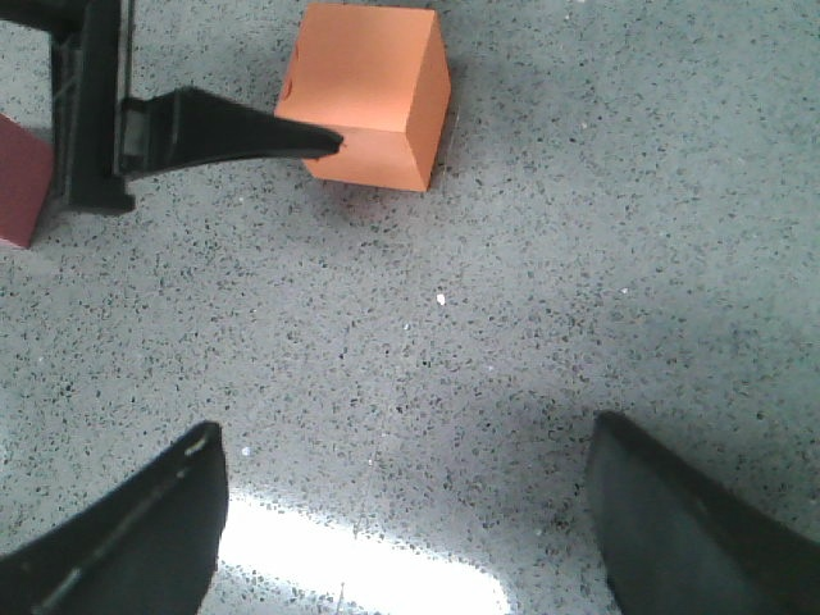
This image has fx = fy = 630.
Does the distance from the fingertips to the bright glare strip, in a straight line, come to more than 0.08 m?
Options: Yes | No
Yes

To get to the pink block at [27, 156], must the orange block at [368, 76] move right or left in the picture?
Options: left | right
left

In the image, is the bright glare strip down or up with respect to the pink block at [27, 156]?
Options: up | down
down

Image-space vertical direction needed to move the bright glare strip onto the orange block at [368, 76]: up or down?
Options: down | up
up

